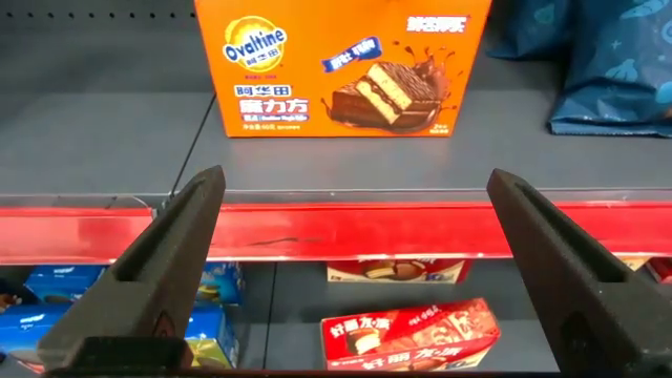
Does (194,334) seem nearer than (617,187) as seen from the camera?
No

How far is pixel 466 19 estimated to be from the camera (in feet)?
0.711

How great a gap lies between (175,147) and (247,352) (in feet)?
1.372

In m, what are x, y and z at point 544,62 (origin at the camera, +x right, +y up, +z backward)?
(0.234, 0.140, -0.374)

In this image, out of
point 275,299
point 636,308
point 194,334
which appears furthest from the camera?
point 275,299

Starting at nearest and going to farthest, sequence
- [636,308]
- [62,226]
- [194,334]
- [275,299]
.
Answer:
[636,308] → [62,226] → [194,334] → [275,299]

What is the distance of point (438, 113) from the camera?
0.268 m

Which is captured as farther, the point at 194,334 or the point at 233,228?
the point at 194,334

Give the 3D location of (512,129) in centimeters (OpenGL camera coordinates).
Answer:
(15.0, 4.9, -28.3)

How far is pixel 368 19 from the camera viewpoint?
0.696ft

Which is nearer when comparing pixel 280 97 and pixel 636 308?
pixel 636 308

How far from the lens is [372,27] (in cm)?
21.6

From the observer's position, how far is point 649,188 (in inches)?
8.94

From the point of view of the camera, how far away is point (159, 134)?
273 mm

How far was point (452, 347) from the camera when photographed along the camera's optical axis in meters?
0.461

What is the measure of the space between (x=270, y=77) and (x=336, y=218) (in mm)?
106

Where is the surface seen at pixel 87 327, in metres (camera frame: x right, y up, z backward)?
(-0.046, -0.026, -0.063)

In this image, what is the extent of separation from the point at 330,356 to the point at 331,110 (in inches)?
13.31

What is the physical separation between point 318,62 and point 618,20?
0.753 ft

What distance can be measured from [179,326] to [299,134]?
20.2 centimetres

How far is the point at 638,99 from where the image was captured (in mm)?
248

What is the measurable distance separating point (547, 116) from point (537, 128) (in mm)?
25

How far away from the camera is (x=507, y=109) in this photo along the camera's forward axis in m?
0.305
